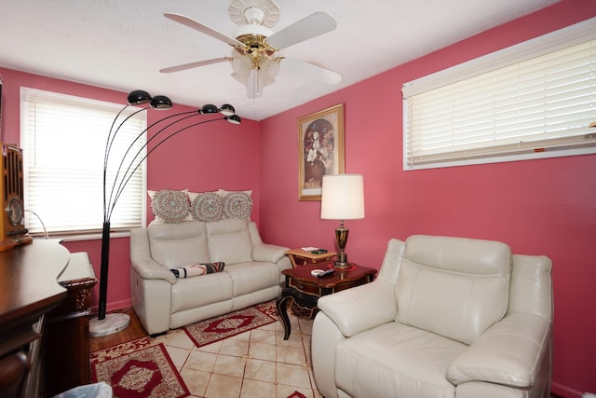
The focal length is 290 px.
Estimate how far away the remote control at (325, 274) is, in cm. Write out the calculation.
Edge pixels: (316, 276), (334, 270)
True span across the line of sight ≈ 15.2 cm
Span in the image = √((334 - 316)² + (276 - 270)²) = 19 px
Distance from the camera = focal length × true span / span in the image = 290 × 15.2 / 19 = 232.0 cm
